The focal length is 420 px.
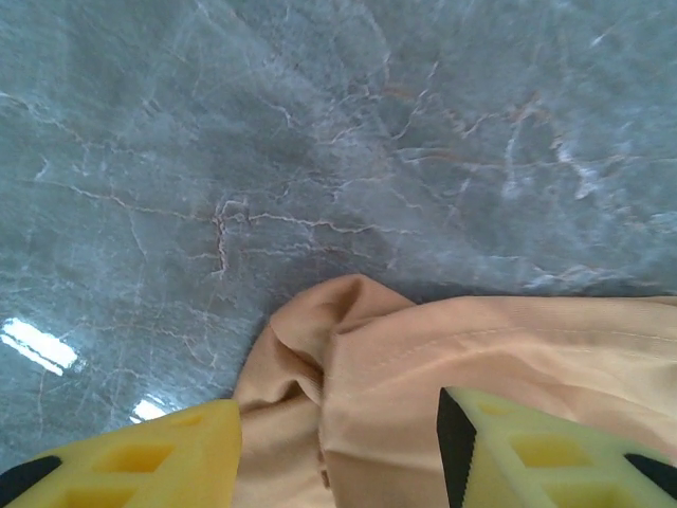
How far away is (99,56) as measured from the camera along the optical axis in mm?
95

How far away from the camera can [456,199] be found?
120 millimetres

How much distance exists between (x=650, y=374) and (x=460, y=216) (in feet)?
0.286

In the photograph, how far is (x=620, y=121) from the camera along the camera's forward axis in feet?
0.402

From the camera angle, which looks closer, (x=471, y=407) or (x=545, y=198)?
(x=471, y=407)

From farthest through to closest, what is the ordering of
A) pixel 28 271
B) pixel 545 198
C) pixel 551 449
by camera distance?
1. pixel 545 198
2. pixel 28 271
3. pixel 551 449

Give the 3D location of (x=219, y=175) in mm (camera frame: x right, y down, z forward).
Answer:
(-29, -21, 107)

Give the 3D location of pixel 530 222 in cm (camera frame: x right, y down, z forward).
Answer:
(6.0, -1.0, 12.6)

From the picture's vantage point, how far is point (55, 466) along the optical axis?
0.203 feet

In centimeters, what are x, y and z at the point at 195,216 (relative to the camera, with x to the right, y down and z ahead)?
(-3.6, -1.0, 10.9)

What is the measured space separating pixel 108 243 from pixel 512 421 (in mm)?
101

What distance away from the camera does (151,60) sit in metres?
0.098

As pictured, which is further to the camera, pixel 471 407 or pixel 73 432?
pixel 73 432

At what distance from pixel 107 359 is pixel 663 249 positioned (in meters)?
0.178

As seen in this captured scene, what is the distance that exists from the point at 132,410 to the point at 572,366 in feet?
0.449

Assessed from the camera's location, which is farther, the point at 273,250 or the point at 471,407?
the point at 273,250

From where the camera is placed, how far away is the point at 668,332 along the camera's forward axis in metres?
0.134

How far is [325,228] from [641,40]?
104 millimetres

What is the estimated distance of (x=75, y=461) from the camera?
2.50 inches

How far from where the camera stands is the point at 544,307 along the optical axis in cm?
13.0

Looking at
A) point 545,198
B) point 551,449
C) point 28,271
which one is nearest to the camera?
point 551,449

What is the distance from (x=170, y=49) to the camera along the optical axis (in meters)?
0.098

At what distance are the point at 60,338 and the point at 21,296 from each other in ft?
0.047
